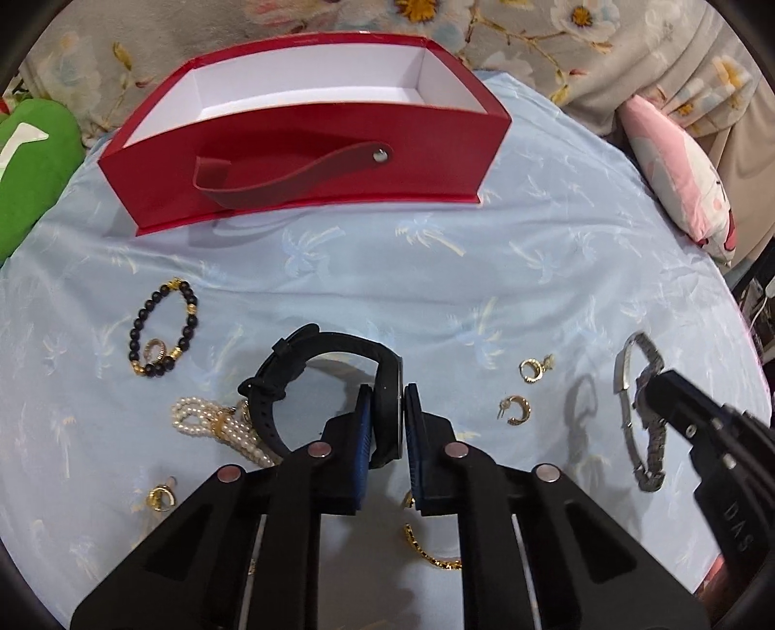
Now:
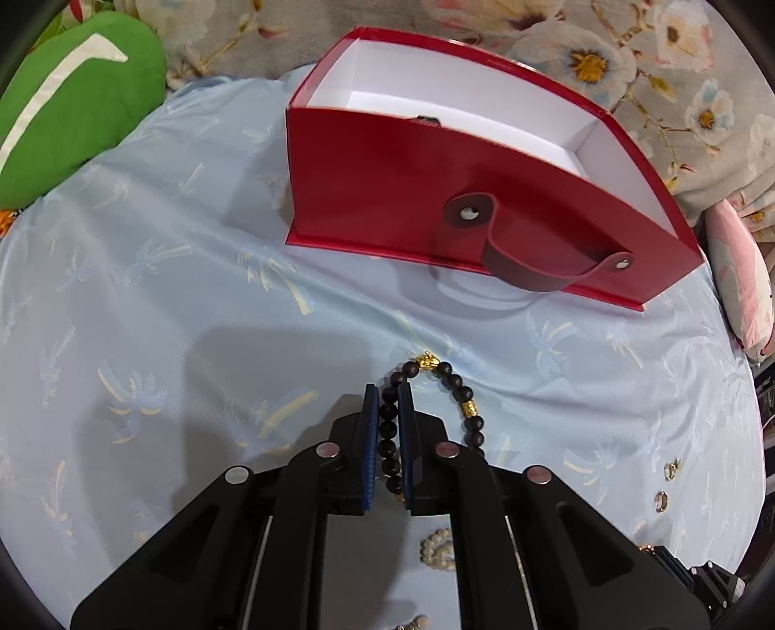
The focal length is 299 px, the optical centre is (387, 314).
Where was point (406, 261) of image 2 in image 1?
[196, 222]
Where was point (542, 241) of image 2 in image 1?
[274, 168]
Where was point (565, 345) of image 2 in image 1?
[325, 246]
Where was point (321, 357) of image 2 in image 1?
[135, 294]
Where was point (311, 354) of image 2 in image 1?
[131, 294]
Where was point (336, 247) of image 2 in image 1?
[158, 228]
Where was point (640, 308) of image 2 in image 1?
[475, 200]
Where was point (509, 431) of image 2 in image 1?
[241, 320]
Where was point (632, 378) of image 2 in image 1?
[438, 265]
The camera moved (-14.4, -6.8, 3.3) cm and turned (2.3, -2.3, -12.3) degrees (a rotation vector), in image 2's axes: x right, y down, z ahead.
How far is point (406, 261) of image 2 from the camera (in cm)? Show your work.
Same point in image 1: (196, 222)
Lens distortion: too large to triangulate
Depth ~ 18.0 cm
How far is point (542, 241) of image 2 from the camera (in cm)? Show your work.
Same point in image 1: (274, 168)
Lens distortion: too large to triangulate
Depth ~ 15.9 cm
